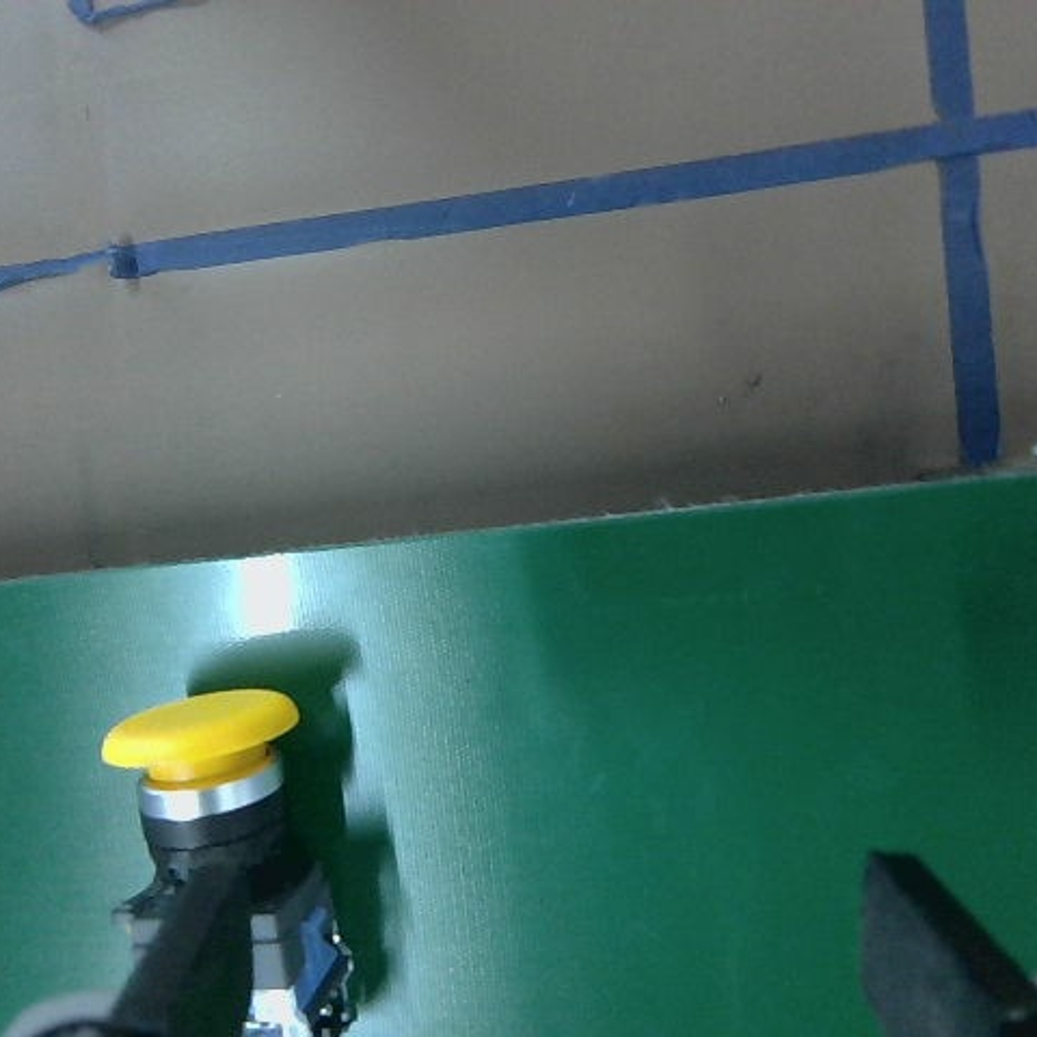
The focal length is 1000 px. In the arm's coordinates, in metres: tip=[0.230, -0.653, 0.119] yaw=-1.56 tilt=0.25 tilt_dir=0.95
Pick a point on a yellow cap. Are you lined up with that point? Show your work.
Yellow cap: at (204, 733)
Spot straight below the gripper: (583, 808)
Error right in the image ≈ -0.075 m
Error up in the image ≈ 0.019 m
Image right, in the arm's axes = (cos(yaw), sin(yaw)) = (cos(-1.56), sin(-1.56)) = (0.011, -1.000)
Image up, in the arm's axes = (-sin(yaw), cos(yaw)) = (1.000, 0.011)
Move = error right · image right + error up · image up = -0.075 · (0.011, -1.000) + 0.019 · (1.000, 0.011) = (0.018, 0.075) m
New position = tip + move = (0.230, -0.653) + (0.018, 0.075) = (0.248, -0.578) m
Length of the move = √(0.018² + 0.075²) = 0.077 m
Lined up (within 0.02 m)? 0.077 ≥ 0.02, so no
